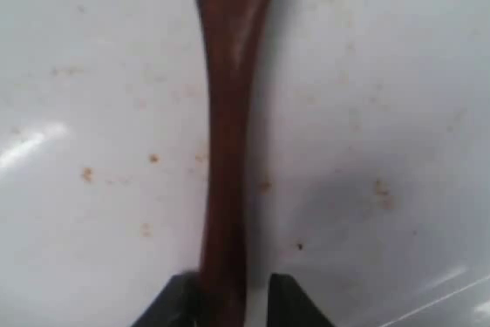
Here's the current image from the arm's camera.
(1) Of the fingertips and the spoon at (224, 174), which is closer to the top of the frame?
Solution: the spoon at (224, 174)
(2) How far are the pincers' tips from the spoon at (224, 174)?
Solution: approximately 40 mm
